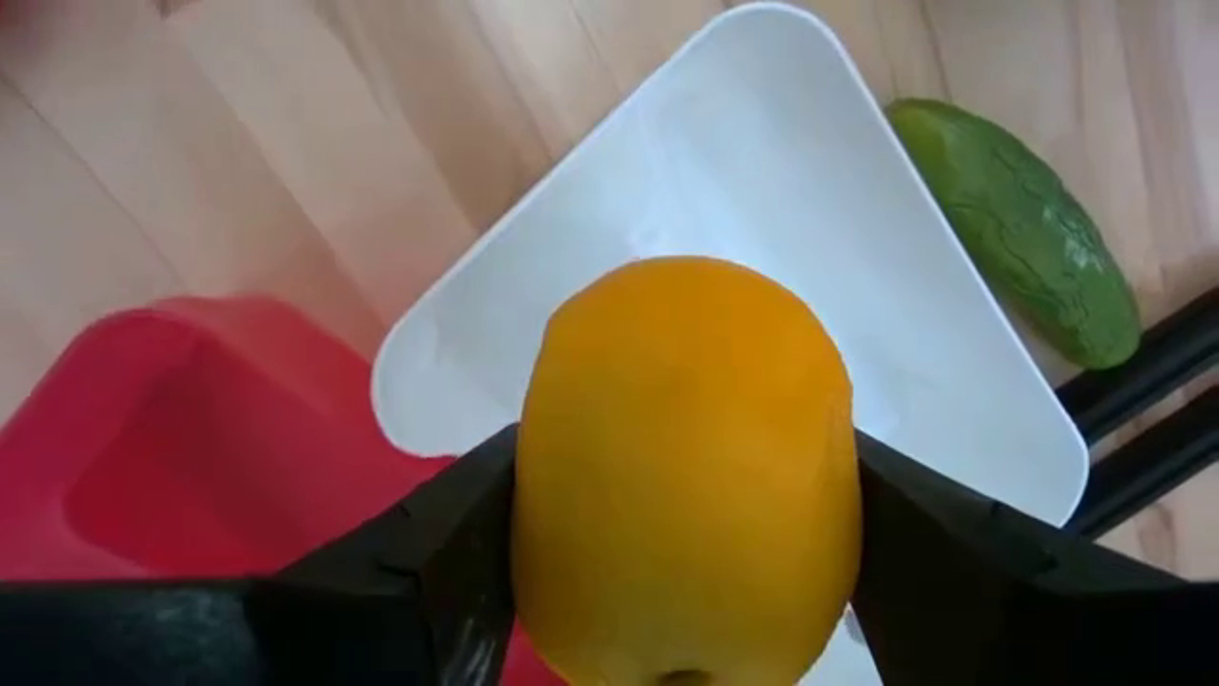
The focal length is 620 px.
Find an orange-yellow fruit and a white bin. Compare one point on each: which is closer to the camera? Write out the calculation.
Orange-yellow fruit: at (682, 467), depth ≈ 7.7 cm
White bin: at (762, 210), depth ≈ 23.2 cm
Comparison: 7.7 < 23.2
Answer: orange-yellow fruit
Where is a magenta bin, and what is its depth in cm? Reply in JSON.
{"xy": [153, 477], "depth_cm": 21.0}
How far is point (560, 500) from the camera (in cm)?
8.1
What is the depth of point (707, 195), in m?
0.226
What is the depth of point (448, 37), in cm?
19.6
